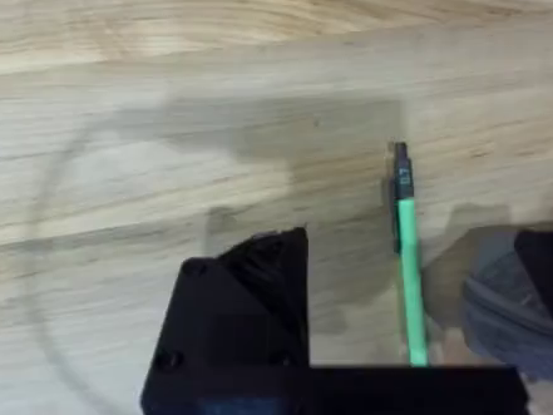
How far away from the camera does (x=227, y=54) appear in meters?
0.264

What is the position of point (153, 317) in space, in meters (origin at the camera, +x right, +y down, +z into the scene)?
(-0.070, 0.064, 0.270)

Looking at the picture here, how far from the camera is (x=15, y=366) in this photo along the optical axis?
0.881ft

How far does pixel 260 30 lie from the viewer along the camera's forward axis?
0.867 feet

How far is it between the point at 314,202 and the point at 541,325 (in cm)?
13.4

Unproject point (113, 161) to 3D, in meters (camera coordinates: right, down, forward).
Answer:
(-0.091, -0.026, 0.265)

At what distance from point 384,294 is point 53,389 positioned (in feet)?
0.652

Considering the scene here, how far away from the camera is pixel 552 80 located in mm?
272

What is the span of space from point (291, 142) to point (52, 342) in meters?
0.178

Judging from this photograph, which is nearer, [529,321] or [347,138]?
[529,321]

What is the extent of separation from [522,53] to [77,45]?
0.261 meters

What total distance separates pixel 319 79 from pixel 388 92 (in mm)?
42

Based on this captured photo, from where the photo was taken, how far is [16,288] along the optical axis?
10.50 inches

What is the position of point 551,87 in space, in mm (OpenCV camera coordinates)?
(171, -75, 272)

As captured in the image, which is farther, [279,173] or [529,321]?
[279,173]

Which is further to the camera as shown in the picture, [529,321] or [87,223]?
[87,223]

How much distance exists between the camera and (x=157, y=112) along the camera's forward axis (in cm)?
26.4

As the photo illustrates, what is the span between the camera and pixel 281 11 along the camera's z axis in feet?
0.867

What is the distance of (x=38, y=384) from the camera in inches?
10.61

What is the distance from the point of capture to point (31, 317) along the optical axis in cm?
26.8
